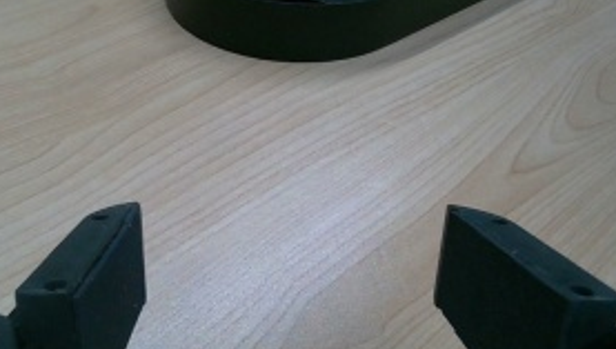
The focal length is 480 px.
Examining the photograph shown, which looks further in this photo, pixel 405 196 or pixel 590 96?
pixel 590 96

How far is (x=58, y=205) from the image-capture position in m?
0.171

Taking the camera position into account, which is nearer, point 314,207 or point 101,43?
point 314,207

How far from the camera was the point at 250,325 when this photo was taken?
14.8 cm

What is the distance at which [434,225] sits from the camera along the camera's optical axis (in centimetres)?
18.6

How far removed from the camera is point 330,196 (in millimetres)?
190

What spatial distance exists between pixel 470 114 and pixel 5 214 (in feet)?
0.663

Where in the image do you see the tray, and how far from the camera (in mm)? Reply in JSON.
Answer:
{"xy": [330, 36], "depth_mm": 244}

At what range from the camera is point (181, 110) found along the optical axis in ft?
0.708

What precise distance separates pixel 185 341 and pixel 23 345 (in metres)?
0.084

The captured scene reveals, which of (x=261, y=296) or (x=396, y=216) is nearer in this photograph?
(x=261, y=296)

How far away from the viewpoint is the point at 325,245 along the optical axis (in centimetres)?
17.3

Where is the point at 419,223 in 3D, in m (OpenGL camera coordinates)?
(0.041, -0.019, -0.185)

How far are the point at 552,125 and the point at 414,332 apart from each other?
132mm

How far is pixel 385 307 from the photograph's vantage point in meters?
0.159

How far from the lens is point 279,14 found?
0.759ft

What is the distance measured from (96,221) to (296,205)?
0.343 ft

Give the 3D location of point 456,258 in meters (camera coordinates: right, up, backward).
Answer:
(0.029, -0.017, -0.098)
